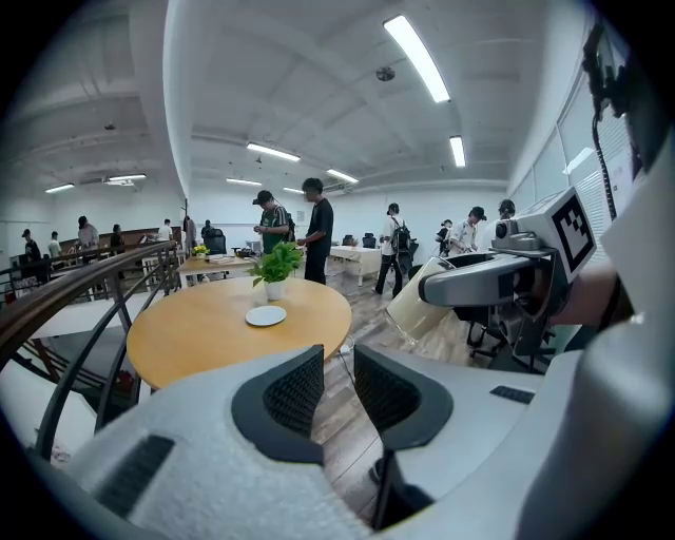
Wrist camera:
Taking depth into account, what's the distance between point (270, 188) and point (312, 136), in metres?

3.17 metres

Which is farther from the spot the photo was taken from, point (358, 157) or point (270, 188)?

point (270, 188)

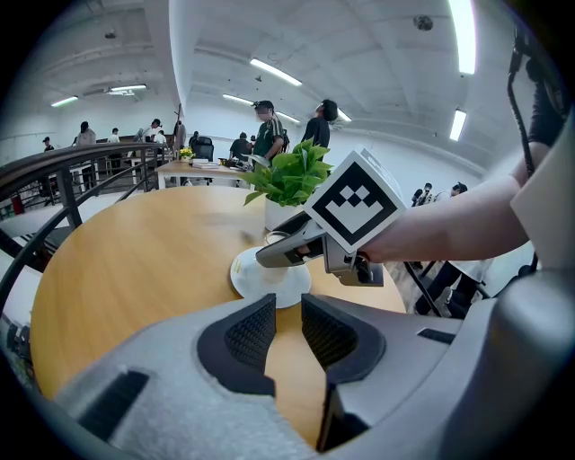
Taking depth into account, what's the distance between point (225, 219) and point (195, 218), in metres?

0.09 metres

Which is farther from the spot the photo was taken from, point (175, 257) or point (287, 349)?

point (175, 257)

